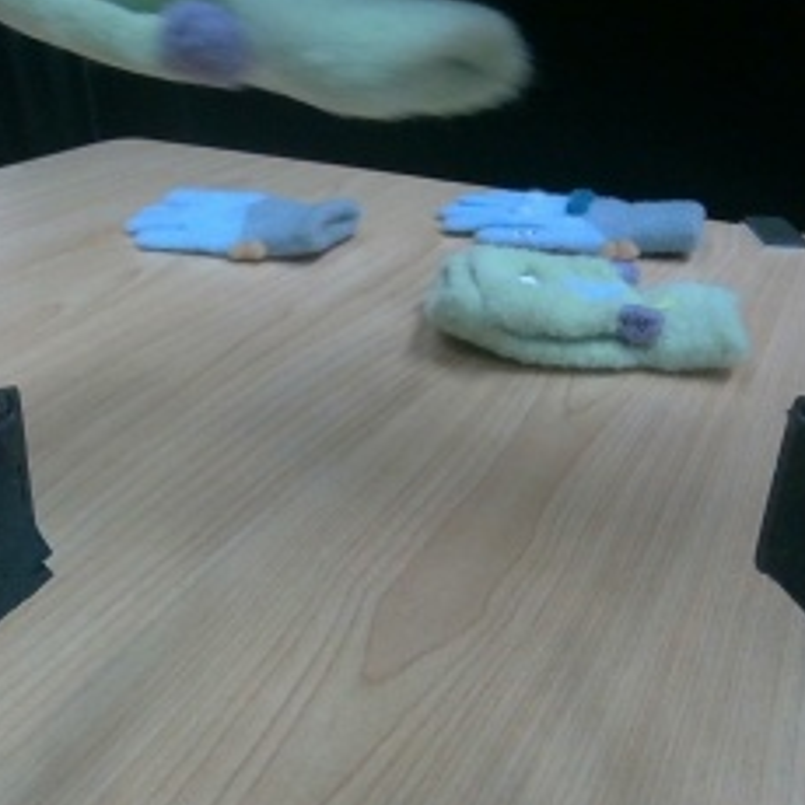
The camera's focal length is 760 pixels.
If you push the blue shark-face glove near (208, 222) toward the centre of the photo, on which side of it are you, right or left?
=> Left.
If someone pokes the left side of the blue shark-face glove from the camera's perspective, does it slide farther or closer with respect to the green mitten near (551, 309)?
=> Closer.
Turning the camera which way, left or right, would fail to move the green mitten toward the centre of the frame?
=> Left.
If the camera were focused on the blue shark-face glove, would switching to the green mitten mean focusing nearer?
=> Yes.
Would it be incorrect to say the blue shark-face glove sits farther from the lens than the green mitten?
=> No.
